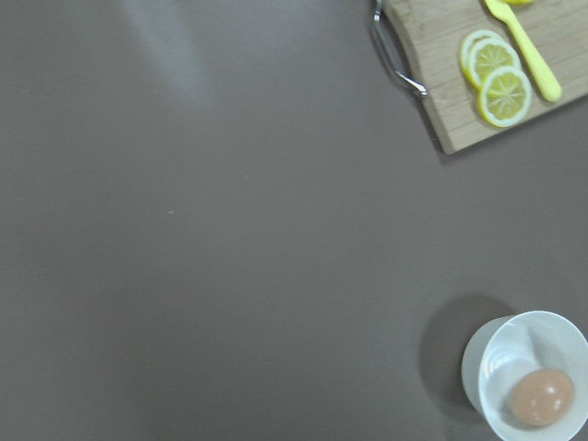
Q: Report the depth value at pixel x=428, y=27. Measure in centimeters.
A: 41.7 centimeters
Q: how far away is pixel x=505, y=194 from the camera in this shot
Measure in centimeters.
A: 43.6 centimeters
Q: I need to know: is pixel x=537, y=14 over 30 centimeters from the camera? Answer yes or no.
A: yes
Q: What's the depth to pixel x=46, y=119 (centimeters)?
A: 35.4 centimeters
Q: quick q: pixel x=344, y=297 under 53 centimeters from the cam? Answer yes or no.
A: yes
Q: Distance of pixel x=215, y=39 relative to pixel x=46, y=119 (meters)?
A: 0.161 meters
